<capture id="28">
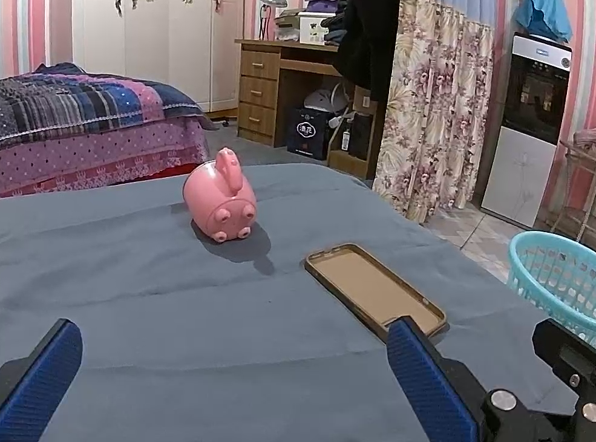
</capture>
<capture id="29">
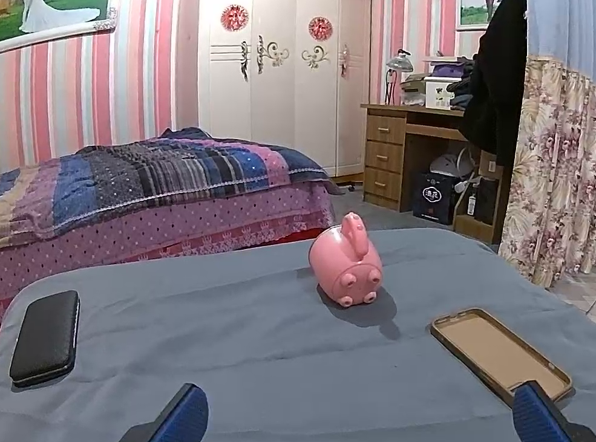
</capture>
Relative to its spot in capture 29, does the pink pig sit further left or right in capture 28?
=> Left
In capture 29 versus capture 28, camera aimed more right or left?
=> Left
